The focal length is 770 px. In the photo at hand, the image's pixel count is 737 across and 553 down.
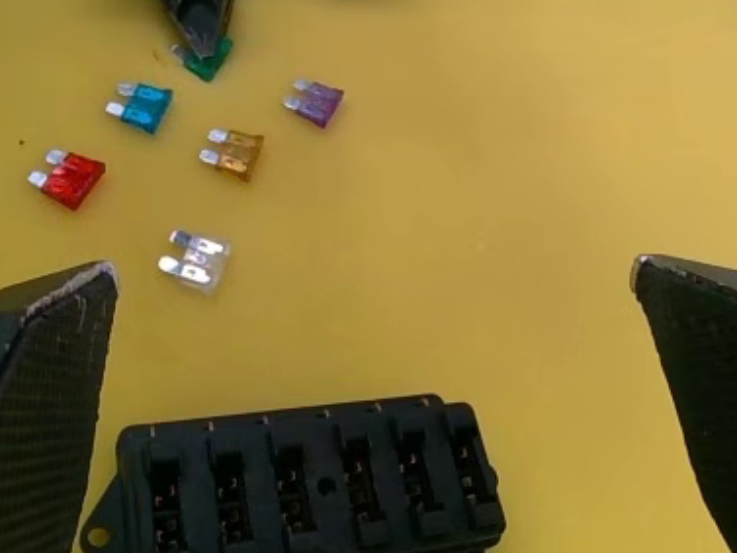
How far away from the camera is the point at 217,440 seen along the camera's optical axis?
7.22 inches

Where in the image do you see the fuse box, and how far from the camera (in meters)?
(300, 514), 0.185 meters

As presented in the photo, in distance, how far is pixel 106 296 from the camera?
0.101 meters

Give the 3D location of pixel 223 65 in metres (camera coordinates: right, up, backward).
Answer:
(-0.053, 0.077, -0.270)

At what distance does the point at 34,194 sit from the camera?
22.8 cm

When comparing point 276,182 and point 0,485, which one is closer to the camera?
point 0,485

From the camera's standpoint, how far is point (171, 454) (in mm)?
176

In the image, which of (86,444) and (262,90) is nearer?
(86,444)

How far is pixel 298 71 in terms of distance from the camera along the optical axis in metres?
0.279

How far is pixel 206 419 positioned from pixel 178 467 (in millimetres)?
17

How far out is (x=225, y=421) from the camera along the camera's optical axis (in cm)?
19.4

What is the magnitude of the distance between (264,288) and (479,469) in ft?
0.275

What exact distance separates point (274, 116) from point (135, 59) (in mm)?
53

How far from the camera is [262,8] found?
28.7 centimetres

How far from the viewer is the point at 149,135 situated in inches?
9.81

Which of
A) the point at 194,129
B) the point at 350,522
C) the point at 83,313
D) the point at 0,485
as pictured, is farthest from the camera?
the point at 194,129

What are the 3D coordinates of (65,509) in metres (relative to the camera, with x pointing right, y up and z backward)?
(-0.034, -0.026, -0.084)

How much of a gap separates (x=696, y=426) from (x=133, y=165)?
194mm
